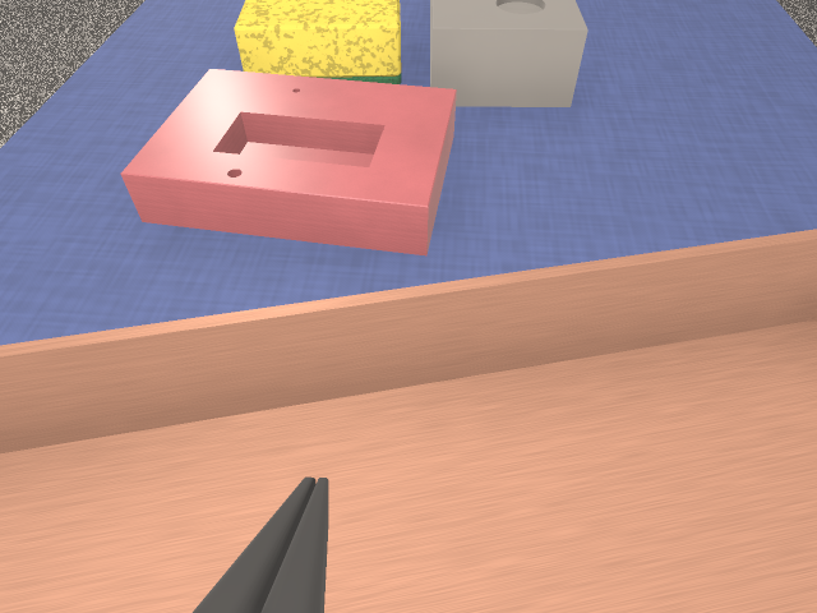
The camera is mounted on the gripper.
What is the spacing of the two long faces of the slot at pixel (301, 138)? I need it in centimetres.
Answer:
4 cm.
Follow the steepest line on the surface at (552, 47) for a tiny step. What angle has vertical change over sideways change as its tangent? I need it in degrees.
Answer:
90 degrees.
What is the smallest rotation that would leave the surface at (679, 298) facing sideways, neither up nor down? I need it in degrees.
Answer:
0 degrees.
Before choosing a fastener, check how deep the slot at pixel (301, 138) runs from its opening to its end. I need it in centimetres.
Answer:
2 cm.
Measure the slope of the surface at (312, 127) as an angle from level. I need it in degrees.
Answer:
90 degrees.
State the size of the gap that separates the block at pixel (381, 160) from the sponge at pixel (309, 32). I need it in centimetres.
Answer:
4 cm.
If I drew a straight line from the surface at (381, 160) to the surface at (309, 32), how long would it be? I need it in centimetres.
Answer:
14 cm.
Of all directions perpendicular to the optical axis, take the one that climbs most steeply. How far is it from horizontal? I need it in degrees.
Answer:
42 degrees.
